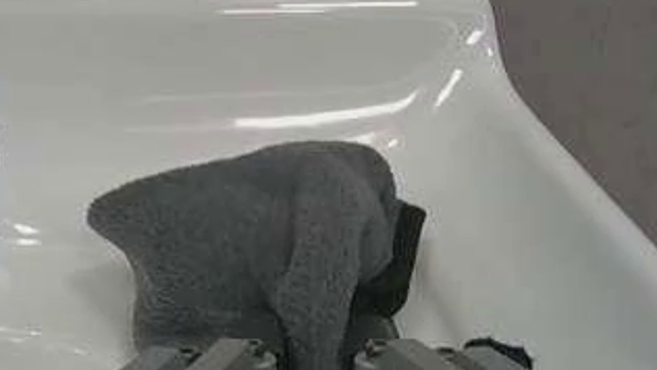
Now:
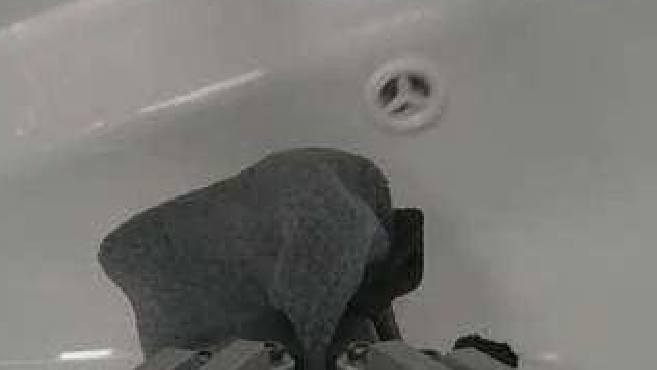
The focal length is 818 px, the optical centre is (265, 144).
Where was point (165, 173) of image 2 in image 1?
out of view
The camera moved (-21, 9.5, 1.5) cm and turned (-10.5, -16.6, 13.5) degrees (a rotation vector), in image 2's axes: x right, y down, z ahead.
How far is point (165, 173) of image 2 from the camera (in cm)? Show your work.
Match in image 1: out of view, so can't triangulate
Estimated depth: about 30.5 cm
